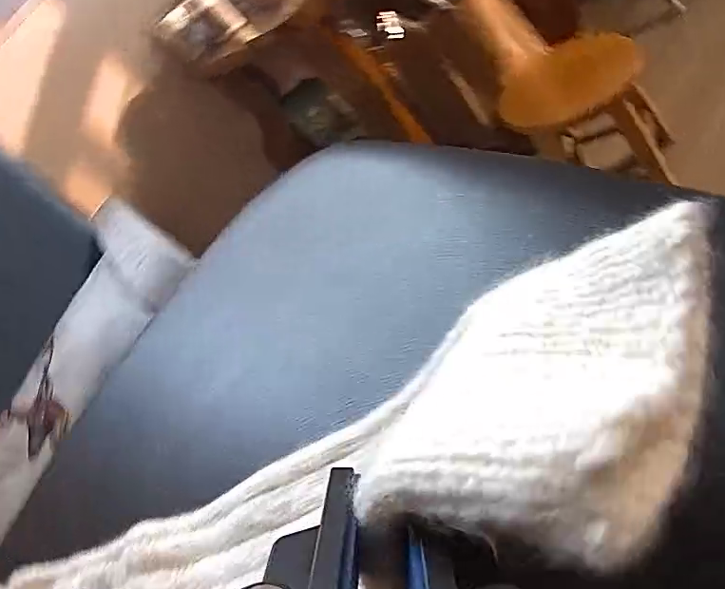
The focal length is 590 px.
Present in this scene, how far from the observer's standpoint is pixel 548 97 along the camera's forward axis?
80.5 centimetres

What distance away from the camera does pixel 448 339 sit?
224mm

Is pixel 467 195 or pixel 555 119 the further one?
pixel 555 119

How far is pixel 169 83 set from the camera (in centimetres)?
115.0

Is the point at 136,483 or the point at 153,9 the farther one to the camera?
the point at 153,9

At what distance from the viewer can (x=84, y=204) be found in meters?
1.131

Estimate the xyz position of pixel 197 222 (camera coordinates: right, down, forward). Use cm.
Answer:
(-35.8, -15.7, 123.2)

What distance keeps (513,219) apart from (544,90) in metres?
0.683

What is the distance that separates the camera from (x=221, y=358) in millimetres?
331

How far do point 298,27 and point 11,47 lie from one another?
0.698 m

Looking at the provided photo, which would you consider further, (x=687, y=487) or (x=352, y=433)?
(x=352, y=433)

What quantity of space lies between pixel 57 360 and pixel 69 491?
43.3cm

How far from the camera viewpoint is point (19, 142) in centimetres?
104.0

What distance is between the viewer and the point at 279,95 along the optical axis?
3.948ft

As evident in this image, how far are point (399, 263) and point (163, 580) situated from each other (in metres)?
0.181

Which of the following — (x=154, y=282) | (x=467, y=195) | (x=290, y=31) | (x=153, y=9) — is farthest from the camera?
(x=153, y=9)

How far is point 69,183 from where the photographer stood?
1109 mm

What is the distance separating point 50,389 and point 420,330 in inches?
26.75

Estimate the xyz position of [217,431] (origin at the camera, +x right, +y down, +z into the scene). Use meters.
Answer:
(-0.075, 0.070, 0.289)

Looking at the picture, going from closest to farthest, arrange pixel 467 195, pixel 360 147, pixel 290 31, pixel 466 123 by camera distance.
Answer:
pixel 467 195, pixel 360 147, pixel 290 31, pixel 466 123

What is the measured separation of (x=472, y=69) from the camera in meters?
0.898

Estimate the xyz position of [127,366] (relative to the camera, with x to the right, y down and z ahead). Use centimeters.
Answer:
(-18.2, 5.4, 42.6)

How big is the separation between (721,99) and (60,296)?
1.187m
